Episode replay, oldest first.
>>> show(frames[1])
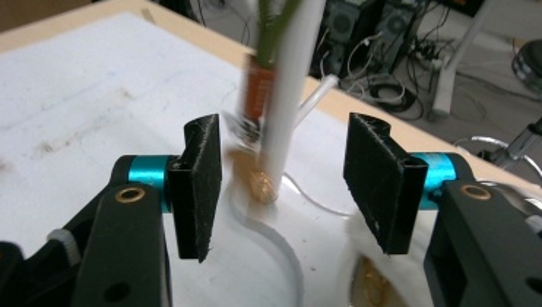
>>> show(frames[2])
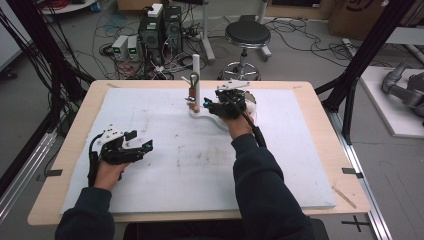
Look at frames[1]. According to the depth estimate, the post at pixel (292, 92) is 7.1 in from the camera.
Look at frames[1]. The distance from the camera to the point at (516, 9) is 55.0 in.
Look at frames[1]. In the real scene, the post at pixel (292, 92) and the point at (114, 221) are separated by 5.3 in, point to point.
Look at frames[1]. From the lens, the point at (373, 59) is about 63.6 in away.
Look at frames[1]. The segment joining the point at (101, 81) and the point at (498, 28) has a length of 66.3 in.
